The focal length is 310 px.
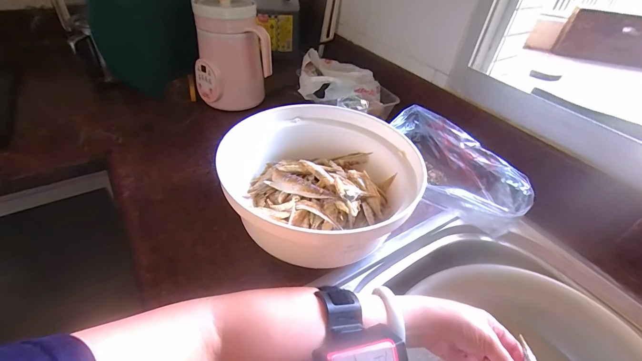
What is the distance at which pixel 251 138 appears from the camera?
0.433 meters

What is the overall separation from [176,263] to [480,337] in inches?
13.17

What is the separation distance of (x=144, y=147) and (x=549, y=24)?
44.86 inches

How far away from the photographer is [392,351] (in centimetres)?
24.1

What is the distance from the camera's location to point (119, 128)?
55.9cm

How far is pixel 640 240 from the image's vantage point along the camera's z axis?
411 mm

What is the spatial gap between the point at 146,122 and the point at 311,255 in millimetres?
440

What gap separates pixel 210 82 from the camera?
0.581 meters

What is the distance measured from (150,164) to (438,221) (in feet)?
1.457

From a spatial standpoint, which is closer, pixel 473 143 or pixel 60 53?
pixel 473 143

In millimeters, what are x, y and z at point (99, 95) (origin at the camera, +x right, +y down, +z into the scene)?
(-466, -180, 659)

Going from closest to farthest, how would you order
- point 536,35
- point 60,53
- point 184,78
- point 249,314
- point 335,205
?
point 249,314 < point 335,205 < point 184,78 < point 60,53 < point 536,35

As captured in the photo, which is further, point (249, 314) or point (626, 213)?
point (626, 213)

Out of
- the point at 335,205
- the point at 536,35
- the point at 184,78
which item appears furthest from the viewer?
the point at 536,35

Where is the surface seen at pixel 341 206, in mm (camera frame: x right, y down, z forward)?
(25, 32, 380)

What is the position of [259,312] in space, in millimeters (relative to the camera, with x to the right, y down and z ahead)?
(-51, 109, 258)

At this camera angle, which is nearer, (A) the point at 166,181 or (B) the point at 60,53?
(A) the point at 166,181

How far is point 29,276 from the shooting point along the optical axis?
1.869 feet

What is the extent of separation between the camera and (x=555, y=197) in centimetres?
47.9

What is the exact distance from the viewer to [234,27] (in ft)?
1.775

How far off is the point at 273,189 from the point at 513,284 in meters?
0.350

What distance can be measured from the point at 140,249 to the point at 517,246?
1.650 feet

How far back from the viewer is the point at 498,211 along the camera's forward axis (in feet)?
1.374
